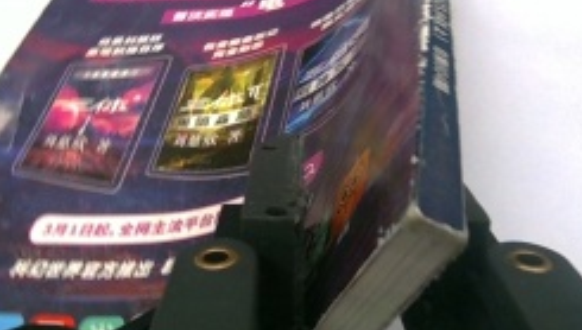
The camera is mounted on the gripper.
Q1. Which is closer to the camera if you compare pixel (495, 176) and pixel (186, 72)?
A1. pixel (495, 176)

Q2. Can you tell if the paperback book at (191, 115) is more than 12 cm away from the camera? (Y/N)
A2. Y

Q3. How far away does pixel (276, 328) sit from the point where this was shot?
A3. 8.4 cm

Q4. How far is pixel (122, 179) from where the picture was taken?
A4. 17.0 cm

Q5. How far from the camera would you say pixel (167, 267) is?
A5. 14.5 cm

Q6. Estimate how far from the lens pixel (481, 198) is.
A6. 16.0 cm

Q7. In the actual world, pixel (167, 267) is how far from the paperback book at (191, 115)?
A7. 6.2 cm

Q8. Find the distance between pixel (34, 250) and the camera.
A8. 15.5 cm

